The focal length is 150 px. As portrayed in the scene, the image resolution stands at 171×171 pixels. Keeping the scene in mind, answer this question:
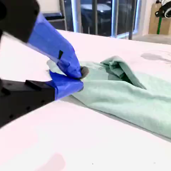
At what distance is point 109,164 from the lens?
0.132 metres

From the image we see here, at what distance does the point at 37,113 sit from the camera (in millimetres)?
198

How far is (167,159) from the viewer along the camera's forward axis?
0.134 metres

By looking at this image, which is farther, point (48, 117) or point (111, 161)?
point (48, 117)

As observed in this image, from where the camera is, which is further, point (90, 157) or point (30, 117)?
point (30, 117)

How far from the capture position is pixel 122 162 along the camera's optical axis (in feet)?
0.436

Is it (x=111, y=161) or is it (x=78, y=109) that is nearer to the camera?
(x=111, y=161)

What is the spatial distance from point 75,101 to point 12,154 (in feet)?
0.316

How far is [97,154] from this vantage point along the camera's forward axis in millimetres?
141

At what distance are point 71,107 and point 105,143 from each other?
73 mm

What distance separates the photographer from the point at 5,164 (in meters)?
0.140

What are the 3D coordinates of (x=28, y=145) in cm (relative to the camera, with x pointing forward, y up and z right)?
(15.7, -6.4, -5.4)

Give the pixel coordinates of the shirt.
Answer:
(147, 103)

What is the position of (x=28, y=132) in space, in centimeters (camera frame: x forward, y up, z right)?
(17.1, -5.4, -5.9)

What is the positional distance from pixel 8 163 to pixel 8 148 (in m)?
0.018

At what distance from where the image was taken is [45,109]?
20.4 cm

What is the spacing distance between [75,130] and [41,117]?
4.7 centimetres

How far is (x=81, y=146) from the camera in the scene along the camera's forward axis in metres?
0.150
